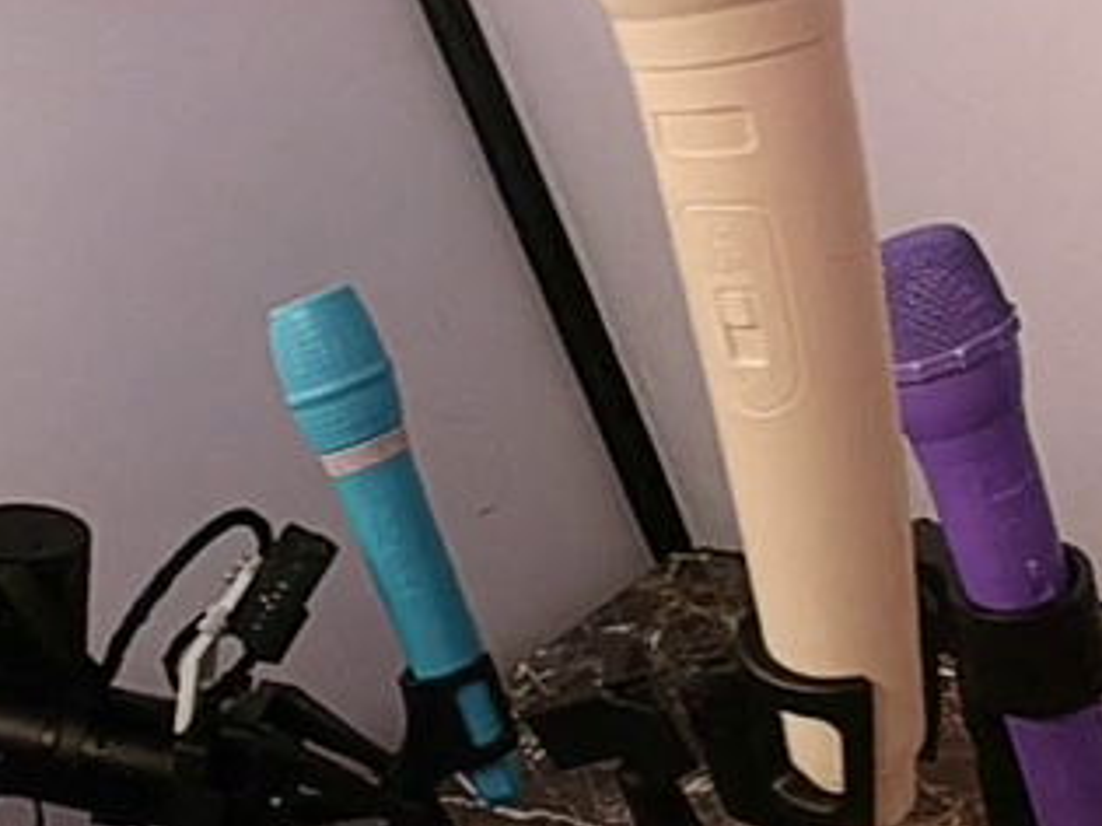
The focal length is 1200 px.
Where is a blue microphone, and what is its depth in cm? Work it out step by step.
Position in the image: (334, 358)
Edge pixels: (312, 299), (439, 681)
Apparent size = sqrt((439 - 312)^2 + (681 - 299)^2) = 403 px
True size ≈ 16.2 cm
Distance = focal length * true size / apparent size = 1200 * 16.2 / 403 = 48.2 cm
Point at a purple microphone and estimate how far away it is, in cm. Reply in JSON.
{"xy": [956, 330], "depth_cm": 31.2}
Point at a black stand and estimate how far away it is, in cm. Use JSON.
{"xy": [1033, 663], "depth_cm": 34.0}
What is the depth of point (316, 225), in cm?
93.1
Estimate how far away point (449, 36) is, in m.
0.973
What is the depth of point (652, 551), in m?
1.126
